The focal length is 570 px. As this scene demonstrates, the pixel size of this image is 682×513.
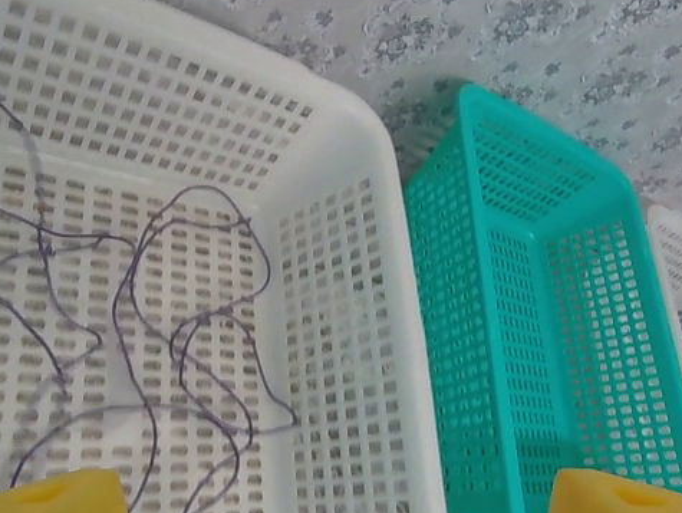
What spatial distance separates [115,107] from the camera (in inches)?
12.13

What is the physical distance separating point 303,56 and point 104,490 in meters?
0.401

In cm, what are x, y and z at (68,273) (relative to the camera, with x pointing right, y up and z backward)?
(-15.0, -1.0, -30.5)

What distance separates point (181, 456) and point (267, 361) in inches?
3.18

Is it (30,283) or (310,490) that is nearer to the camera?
(30,283)

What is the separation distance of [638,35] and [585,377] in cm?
30.4

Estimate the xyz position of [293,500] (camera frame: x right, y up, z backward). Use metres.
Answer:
(-0.028, -0.145, -0.327)

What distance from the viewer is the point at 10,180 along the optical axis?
0.994ft

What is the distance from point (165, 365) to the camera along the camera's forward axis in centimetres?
32.0

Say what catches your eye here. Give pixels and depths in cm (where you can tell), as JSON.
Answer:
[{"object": "teal basket", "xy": [494, 303], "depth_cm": 36.5}, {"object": "white basket", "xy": [351, 303], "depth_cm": 33.6}, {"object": "maroon cables", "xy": [141, 378]}]

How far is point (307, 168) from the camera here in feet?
1.215

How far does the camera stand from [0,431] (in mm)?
259

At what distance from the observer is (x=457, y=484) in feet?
1.237

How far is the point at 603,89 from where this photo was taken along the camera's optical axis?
477mm

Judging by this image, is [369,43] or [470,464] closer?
[470,464]

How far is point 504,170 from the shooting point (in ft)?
1.732

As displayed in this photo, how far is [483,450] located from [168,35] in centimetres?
30.3

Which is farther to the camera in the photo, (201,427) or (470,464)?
(470,464)
